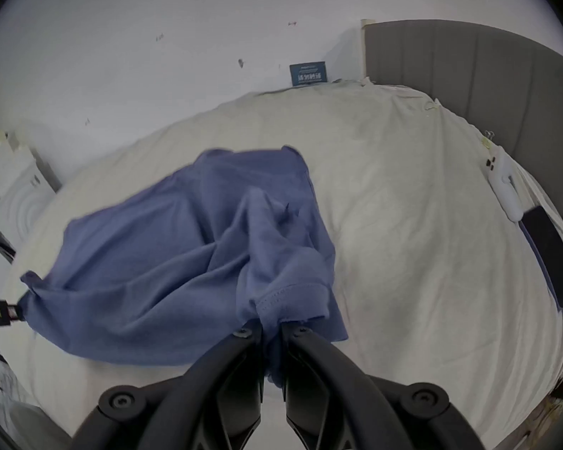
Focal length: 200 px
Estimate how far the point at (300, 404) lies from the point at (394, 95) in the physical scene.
69.3 centimeters.
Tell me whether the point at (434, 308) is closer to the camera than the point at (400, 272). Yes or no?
Yes.
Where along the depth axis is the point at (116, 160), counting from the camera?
65.6 centimeters.
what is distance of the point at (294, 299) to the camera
10.6 centimeters.
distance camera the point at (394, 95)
46.1 centimeters.
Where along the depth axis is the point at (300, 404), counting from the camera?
6.6 centimeters.
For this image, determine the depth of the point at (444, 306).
13.5 centimeters.
